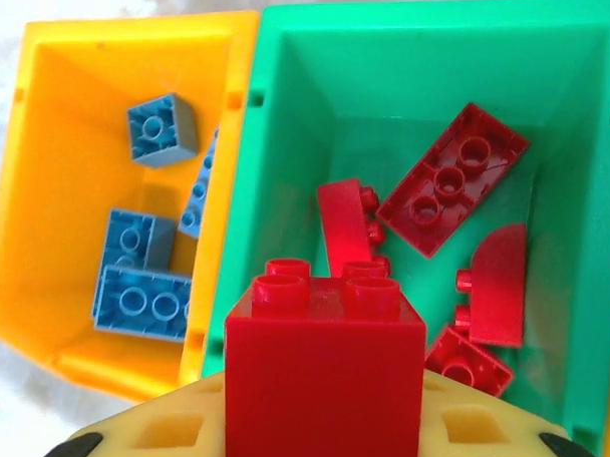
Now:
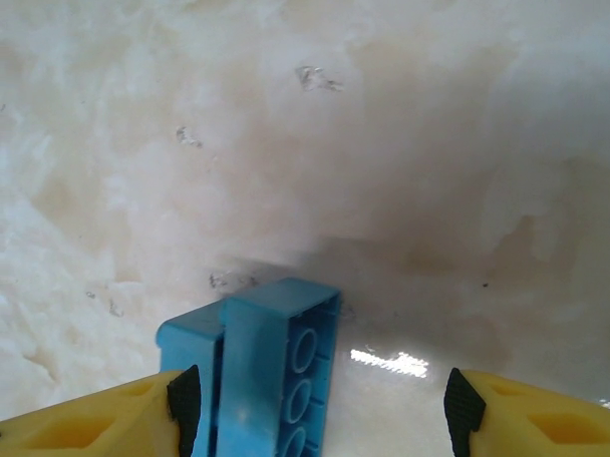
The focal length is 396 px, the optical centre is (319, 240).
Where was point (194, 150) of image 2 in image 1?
out of view
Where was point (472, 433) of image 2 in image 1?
on the gripper
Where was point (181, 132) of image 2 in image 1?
out of view
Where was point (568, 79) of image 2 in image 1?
out of view
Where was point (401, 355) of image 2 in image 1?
out of view
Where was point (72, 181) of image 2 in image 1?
out of view
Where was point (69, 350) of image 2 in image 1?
out of view
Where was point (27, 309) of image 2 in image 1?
out of view
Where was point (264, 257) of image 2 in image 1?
out of view
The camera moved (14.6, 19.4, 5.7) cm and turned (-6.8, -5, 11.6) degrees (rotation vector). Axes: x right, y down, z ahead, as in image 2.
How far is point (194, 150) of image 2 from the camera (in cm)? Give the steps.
Same point in image 1: out of view, so can't triangulate
Depth by eye ≈ 14.2 cm
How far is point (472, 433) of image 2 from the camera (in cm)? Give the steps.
Same point in image 1: it moves with the camera, so can't triangulate
Depth by eye ≈ 7.9 cm
